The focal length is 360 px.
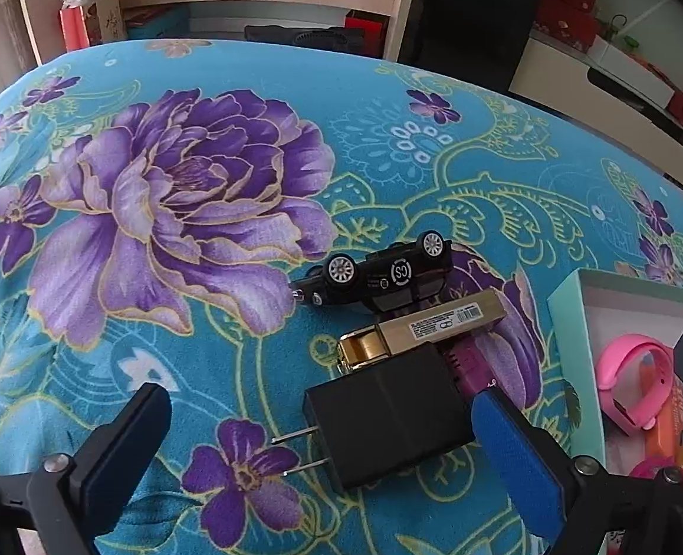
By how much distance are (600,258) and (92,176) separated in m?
0.35

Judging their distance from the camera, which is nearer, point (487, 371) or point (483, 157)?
point (487, 371)

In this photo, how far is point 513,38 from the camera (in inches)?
34.46

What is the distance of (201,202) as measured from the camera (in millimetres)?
183

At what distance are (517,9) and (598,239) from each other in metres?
1.04

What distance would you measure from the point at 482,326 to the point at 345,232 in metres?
0.08

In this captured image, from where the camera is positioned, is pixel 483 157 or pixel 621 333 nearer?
pixel 621 333

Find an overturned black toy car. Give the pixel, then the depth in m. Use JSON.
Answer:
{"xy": [374, 275], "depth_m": 0.143}

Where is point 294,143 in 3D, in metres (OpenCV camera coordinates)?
(-0.029, -0.086, 0.219)

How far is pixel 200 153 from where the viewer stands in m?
0.20

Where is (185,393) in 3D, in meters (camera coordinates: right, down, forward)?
(-0.061, 0.046, 0.129)

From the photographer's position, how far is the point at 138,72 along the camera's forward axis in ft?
0.84

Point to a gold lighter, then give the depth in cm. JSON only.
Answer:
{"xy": [422, 334], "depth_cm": 14.3}

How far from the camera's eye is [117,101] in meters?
0.23

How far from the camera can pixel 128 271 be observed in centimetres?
15.4

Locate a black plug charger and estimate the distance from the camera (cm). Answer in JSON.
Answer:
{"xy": [386, 422], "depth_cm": 11.3}

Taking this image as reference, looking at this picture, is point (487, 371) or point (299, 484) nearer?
point (299, 484)

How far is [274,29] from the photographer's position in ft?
3.24

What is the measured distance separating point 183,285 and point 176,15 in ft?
5.20

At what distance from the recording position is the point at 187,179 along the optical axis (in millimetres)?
192
